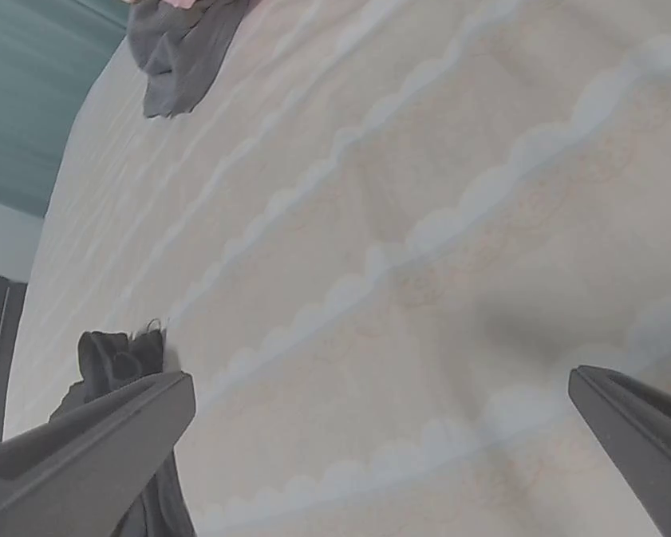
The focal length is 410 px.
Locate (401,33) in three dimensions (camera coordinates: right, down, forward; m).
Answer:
(0.036, -0.129, 0.203)

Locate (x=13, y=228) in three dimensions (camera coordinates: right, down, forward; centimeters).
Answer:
(-203.9, -15.4, 227.2)

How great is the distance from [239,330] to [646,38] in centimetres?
25.1

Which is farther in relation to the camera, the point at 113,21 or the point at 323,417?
the point at 113,21

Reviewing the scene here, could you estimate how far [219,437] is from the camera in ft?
0.81

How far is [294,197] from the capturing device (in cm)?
23.9

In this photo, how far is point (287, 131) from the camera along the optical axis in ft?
0.86

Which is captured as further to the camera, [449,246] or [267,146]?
[267,146]

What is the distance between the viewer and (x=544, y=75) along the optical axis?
0.455 ft

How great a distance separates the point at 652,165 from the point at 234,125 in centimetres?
29.6

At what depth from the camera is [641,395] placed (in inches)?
2.79

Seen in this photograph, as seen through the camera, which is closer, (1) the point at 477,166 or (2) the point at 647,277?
(2) the point at 647,277

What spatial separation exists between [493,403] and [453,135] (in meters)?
0.11

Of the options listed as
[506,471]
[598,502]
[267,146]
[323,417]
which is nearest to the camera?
[598,502]

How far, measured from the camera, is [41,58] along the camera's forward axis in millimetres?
1487

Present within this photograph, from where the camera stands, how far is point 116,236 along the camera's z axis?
0.49 m

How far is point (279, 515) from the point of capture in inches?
7.75

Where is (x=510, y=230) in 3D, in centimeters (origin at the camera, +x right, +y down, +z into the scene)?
(6.3, -1.2, 14.2)

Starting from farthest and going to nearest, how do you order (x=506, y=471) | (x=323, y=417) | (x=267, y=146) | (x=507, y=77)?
(x=267, y=146) → (x=323, y=417) → (x=507, y=77) → (x=506, y=471)

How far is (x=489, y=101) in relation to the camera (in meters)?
0.16

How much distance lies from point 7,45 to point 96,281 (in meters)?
1.71

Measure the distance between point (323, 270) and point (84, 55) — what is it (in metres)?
1.95
